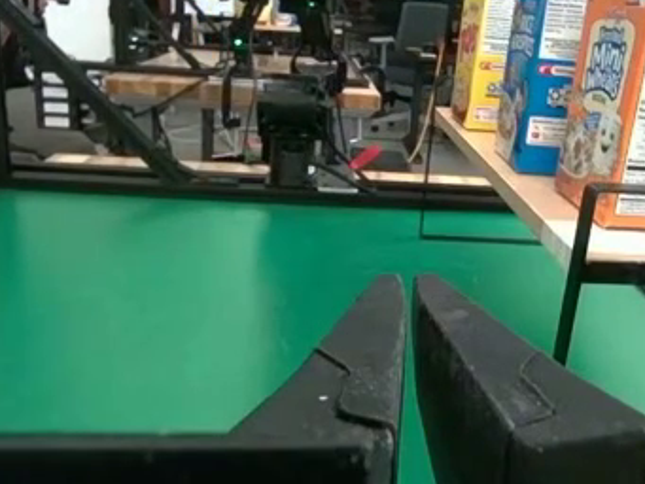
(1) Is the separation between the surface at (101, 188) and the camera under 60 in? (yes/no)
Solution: Yes
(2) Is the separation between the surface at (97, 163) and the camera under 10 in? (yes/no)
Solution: No
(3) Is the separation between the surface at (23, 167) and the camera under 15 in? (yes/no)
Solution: No
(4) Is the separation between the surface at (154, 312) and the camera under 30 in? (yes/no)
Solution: Yes
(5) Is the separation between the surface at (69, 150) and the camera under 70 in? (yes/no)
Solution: Yes
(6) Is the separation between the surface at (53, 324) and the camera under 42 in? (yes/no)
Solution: Yes
